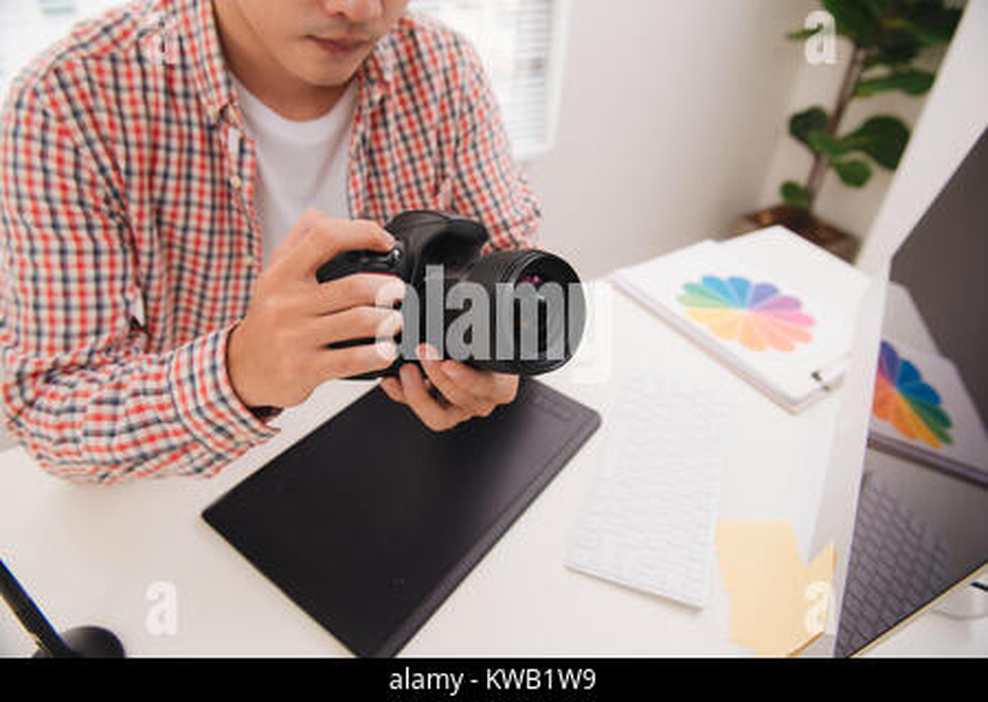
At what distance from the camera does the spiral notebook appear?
It's about 658 millimetres away.
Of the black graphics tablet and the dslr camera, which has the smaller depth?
Closer: the dslr camera
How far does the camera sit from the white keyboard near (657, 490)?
500 millimetres.
